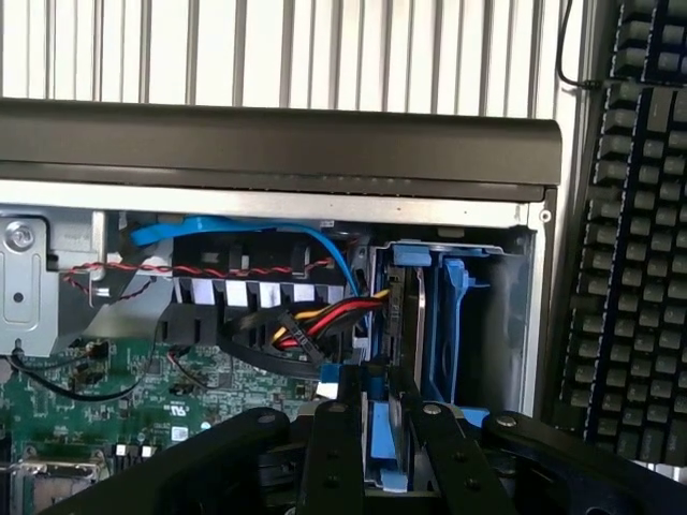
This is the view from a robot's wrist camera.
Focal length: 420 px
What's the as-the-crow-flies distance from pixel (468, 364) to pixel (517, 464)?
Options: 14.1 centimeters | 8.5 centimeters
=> 14.1 centimeters
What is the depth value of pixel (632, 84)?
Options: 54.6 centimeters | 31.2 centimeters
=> 31.2 centimeters
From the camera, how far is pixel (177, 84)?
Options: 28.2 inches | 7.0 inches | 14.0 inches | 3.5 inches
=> 14.0 inches
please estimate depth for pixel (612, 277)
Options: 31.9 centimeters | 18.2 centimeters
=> 31.9 centimeters
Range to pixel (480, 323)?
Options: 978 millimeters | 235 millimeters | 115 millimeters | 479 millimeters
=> 235 millimeters
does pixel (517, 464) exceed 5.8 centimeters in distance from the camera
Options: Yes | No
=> Yes
